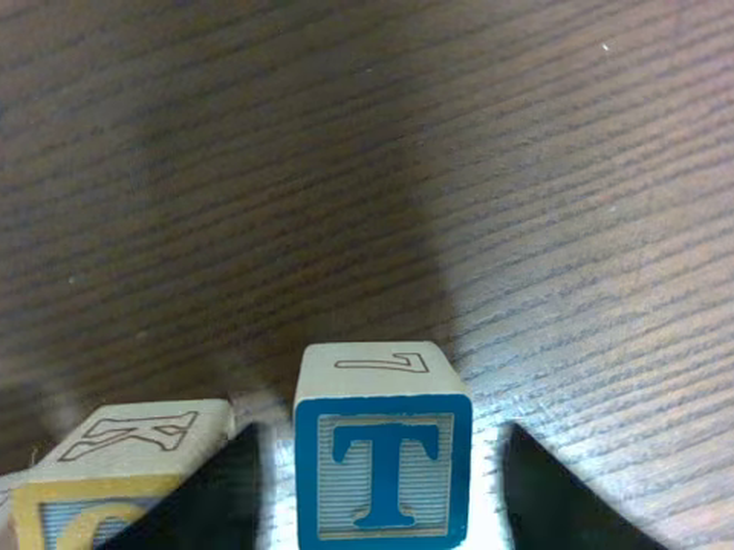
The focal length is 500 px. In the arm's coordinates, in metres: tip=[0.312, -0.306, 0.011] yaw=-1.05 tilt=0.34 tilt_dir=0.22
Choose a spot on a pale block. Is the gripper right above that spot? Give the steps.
Pale block: pixel (383, 410)
Going straight down, the gripper lands at: (373, 451)
Gap right in the image ~ 0.001 m
Gap up in the image ~ 0.013 m
Image right, in the arm's axes = (cos(yaw), sin(yaw)) = (cos(-1.05), sin(-1.05)) = (0.498, -0.867)
Image up, in the arm's axes = (-sin(yaw), cos(yaw)) = (0.867, 0.498)
Move = gap right * image right + gap up * image up = 0.001 * (0.498, -0.867) + 0.013 * (0.867, 0.498) = (0.012, 0.006) m
Goal = tip + move = (0.312, -0.306) + (0.012, 0.006) = (0.324, -0.300) m
Distance to move = sqrt(0.012**2 + 0.006**2) = 0.013 m
Lined up (within 0.02 m)? 0.013 < 0.02, so yes
